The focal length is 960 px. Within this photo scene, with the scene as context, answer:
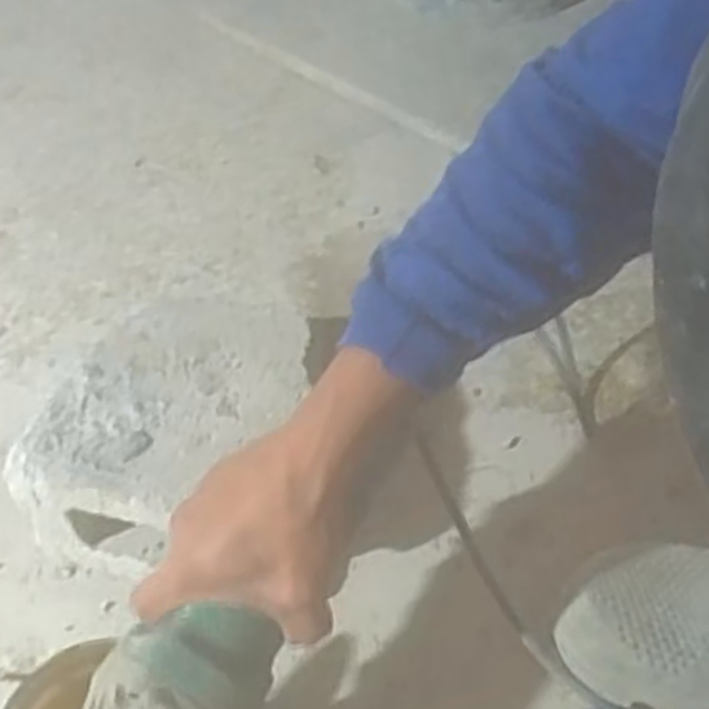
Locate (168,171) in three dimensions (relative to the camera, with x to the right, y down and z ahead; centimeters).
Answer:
(-20.1, -20.1, 106.2)

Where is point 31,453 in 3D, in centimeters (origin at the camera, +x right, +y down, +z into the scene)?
(-20.9, 6.4, 65.0)

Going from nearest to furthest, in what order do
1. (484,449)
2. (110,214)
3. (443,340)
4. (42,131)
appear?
(443,340) < (484,449) < (110,214) < (42,131)

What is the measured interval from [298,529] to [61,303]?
0.537 m

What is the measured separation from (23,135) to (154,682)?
2.724ft

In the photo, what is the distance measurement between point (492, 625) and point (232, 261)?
1.495 feet

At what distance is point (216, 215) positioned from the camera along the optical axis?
97.8 cm

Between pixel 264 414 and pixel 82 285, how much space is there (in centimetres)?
36.2

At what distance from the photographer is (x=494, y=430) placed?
2.461 ft

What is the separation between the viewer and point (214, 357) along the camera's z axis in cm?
69.5

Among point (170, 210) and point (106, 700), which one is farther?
point (170, 210)

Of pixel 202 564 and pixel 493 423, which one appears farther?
pixel 493 423

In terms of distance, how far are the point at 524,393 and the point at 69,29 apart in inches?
34.31

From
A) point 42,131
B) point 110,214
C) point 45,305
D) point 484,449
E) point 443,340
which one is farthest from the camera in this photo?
point 42,131

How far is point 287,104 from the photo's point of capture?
3.775 ft

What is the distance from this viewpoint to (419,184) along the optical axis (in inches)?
39.15

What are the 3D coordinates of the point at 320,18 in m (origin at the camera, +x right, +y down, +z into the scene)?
(-0.045, -0.452, 1.282)

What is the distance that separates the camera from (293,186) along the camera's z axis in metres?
1.021

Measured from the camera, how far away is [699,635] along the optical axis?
54.8 cm

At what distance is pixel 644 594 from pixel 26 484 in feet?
1.301

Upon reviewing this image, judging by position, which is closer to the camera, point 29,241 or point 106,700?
point 106,700

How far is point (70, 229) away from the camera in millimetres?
1003

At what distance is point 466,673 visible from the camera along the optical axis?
1.991ft
